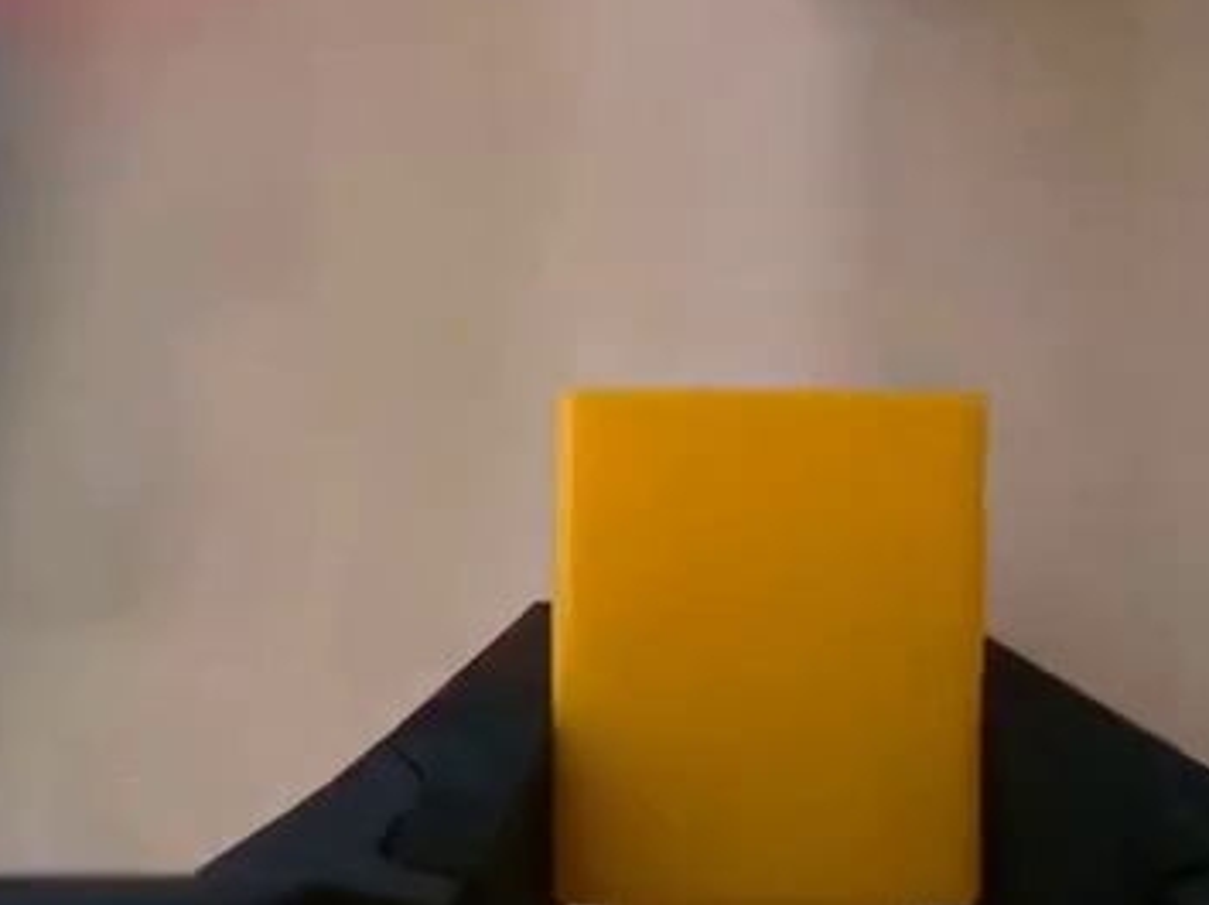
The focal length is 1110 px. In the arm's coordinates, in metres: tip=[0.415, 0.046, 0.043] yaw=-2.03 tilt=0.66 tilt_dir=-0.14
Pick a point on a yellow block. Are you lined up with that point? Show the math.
Yellow block: at (763, 507)
Going straight down, the gripper lands at: (743, 670)
Gap right in the image ≈ 0.007 m
Gap up in the image ≈ 0.008 m
Image right, in the arm's axes = (cos(yaw), sin(yaw)) = (cos(-2.03), sin(-2.03)) = (-0.443, -0.896)
Image up, in the arm's axes = (-sin(yaw), cos(yaw)) = (0.896, -0.443)
Move = gap right * image right + gap up * image up = 0.007 * (-0.443, -0.896) + 0.008 * (0.896, -0.443) = (0.004, -0.010) m
Goal = tip + move = (0.415, 0.046) + (0.004, -0.010) = (0.419, 0.036) m
Length of the move = sqrt(0.004^2 + (-0.010)^2) = 0.011 m
Lined up (within 0.02 m)? 0.011 < 0.02, so yes
